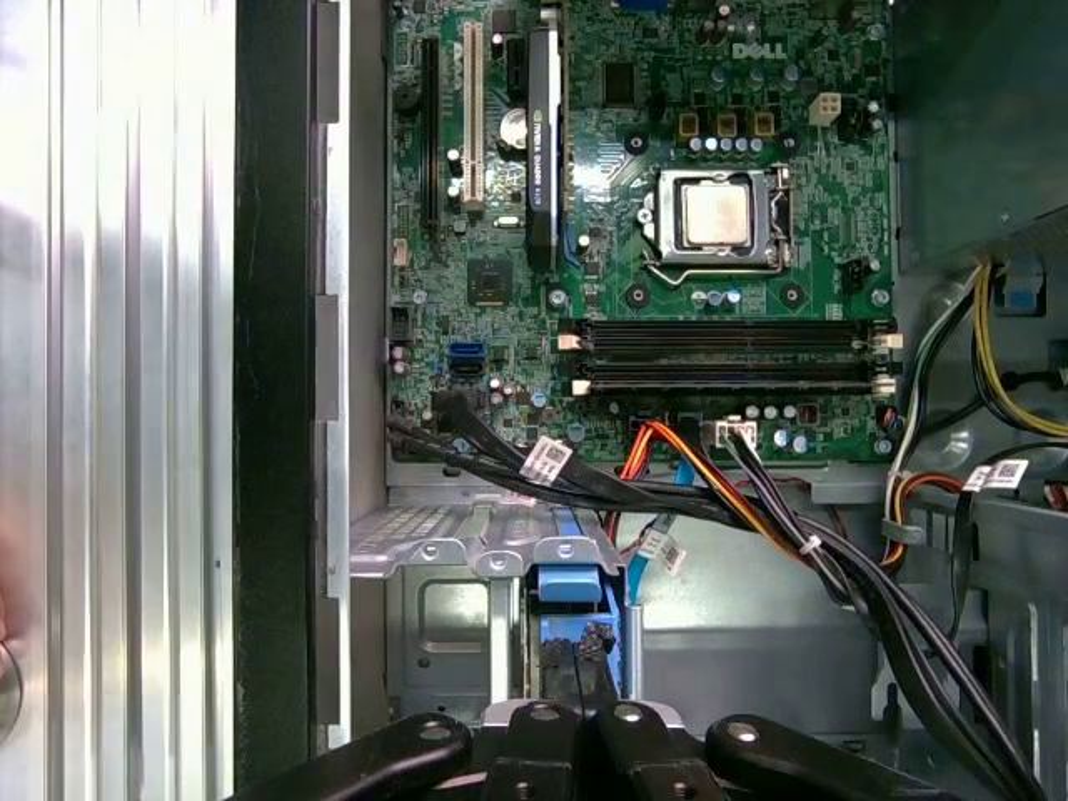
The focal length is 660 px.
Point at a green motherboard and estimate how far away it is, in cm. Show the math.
Pixel: (743, 107)
Edge pixels: (391, 231), (893, 231)
Apparent size = 893 - 391 = 502 px
True size ~ 24.5 cm
Distance = focal length * true size / apparent size = 660 * 24.5 / 502 = 32.2 cm
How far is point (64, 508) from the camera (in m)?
0.333
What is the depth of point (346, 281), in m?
0.167
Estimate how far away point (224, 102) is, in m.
0.338
